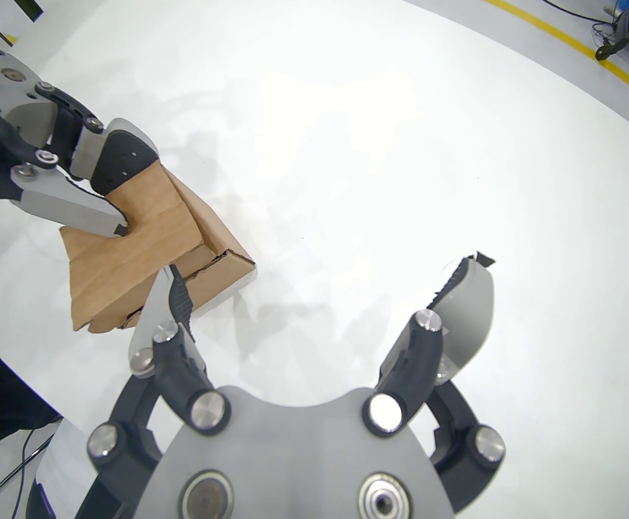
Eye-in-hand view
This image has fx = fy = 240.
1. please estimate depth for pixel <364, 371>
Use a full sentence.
The range from the camera to pixel <364, 371> is 8.1 inches.
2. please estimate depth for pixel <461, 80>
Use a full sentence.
The range from the camera to pixel <461, 80> is 9.9 inches.
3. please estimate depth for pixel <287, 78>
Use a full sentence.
The range from the camera to pixel <287, 78> is 10.1 inches.
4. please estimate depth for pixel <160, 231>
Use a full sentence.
The range from the camera to pixel <160, 231> is 5.7 inches.
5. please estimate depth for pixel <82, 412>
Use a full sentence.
The range from the camera to pixel <82, 412> is 8.1 inches.
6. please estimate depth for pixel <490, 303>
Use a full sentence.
The range from the camera to pixel <490, 303> is 3.0 inches.
